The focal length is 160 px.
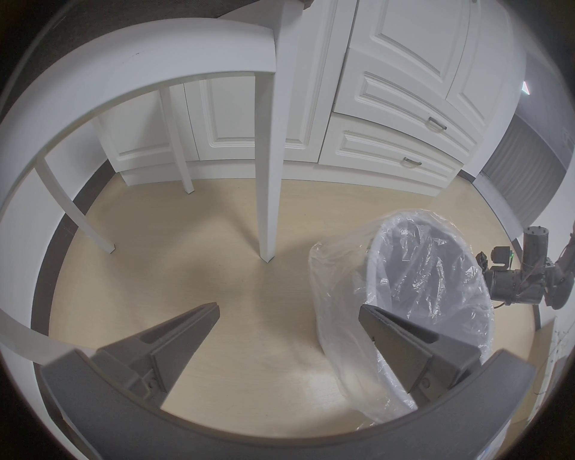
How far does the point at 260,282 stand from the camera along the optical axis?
1.107 ft

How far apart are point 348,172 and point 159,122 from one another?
65.8 centimetres

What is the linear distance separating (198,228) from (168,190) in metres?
0.247

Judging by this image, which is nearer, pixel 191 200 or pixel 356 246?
pixel 356 246

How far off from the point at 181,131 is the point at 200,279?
1.390 ft

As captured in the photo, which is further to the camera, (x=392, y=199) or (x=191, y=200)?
(x=392, y=199)

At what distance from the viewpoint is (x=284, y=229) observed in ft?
1.421

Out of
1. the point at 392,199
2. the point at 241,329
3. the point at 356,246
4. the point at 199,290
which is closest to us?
the point at 356,246

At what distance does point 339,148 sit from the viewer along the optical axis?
18.22 inches

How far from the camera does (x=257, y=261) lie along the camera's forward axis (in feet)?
1.201

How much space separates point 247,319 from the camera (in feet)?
0.939

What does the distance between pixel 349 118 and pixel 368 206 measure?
315 mm

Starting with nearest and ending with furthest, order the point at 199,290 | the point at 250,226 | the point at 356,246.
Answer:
1. the point at 356,246
2. the point at 199,290
3. the point at 250,226

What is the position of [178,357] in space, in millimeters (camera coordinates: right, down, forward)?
(-50, 58, 49)

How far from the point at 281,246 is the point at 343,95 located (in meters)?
0.441

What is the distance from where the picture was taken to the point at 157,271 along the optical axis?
311mm

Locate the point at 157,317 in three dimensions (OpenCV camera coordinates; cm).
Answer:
(-28.5, 19.2, 25.0)

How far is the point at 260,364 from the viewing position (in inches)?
9.35

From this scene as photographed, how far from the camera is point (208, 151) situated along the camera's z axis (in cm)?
43.0

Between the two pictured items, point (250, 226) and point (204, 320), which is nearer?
point (204, 320)

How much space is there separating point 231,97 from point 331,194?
1.449 ft

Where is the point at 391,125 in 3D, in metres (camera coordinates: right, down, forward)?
(0.334, -0.335, 0.376)

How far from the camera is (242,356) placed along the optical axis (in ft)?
0.792
